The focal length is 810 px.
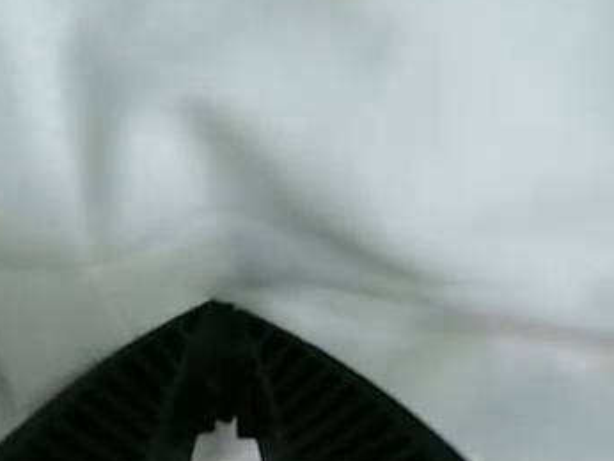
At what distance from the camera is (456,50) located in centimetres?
11.1

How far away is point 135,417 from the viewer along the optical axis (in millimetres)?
117

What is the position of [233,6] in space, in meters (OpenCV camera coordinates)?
(-0.010, -0.032, 0.112)

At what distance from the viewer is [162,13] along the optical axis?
0.386 feet

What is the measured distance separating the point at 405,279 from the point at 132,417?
0.173ft

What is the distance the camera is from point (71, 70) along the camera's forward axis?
0.128 meters

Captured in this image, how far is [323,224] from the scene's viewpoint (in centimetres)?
13.9

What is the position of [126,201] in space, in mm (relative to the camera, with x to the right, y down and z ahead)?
(-31, -5, 137)

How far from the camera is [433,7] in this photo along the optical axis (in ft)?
0.358

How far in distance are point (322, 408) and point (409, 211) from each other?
0.118 feet

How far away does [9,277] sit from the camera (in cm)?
14.0

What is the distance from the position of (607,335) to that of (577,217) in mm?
23

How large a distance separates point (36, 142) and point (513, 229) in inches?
3.17

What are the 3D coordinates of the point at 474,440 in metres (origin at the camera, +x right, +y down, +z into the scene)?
(0.030, 0.037, 0.149)

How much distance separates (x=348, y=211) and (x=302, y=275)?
0.053 feet

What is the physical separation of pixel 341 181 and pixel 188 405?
44 mm

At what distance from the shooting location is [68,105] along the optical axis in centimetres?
13.0

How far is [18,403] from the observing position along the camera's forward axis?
0.475ft
